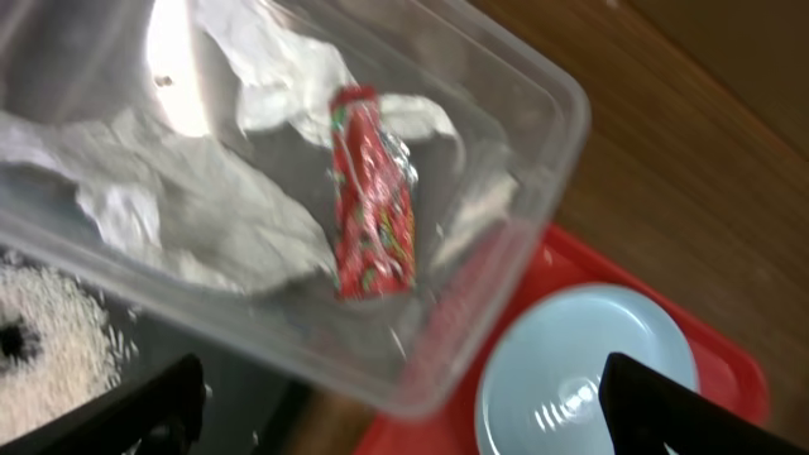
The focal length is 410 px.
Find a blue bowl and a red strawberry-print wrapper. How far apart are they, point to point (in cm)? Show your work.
Blue bowl: pixel (537, 410), depth: about 31.7 cm
Red strawberry-print wrapper: pixel (374, 172), depth: about 26.2 cm
Difference in the image plane: about 21.5 cm
Depth difference = 31.7 - 26.2 = 5.5 cm
Straight-line distance = sqrt(difference in the image plane^2 + depth difference^2) = sqrt(21.5^2 + 5.5^2) = 22.2 cm
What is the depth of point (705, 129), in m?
0.34
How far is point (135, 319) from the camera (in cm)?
26.0
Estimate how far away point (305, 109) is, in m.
0.26
